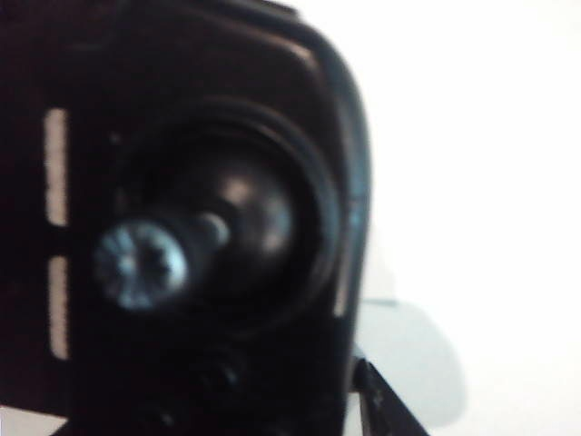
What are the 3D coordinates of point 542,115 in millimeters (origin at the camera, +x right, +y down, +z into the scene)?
(49, -20, 82)

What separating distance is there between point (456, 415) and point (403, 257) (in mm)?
45

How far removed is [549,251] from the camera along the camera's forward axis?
0.090 m

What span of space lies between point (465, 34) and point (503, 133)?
0.070 ft

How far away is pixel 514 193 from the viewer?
88 mm

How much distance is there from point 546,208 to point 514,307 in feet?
0.078

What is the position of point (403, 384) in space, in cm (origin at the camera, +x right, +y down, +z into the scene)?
(2.7, 4.2, 10.5)

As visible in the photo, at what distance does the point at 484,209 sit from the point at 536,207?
0.41 inches

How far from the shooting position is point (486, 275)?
94 mm

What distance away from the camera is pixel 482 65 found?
0.081 meters

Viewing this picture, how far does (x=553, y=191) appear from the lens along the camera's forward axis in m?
0.086

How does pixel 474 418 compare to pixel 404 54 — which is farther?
pixel 474 418

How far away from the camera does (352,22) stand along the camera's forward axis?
0.271ft

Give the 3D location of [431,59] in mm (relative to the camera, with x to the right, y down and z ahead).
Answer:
(27, -31, 83)

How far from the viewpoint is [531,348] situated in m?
0.097

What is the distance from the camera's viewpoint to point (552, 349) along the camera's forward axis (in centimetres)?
9.6

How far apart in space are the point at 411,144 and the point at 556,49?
0.031m

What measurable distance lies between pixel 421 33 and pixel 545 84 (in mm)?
26

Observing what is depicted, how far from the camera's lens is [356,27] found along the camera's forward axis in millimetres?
83
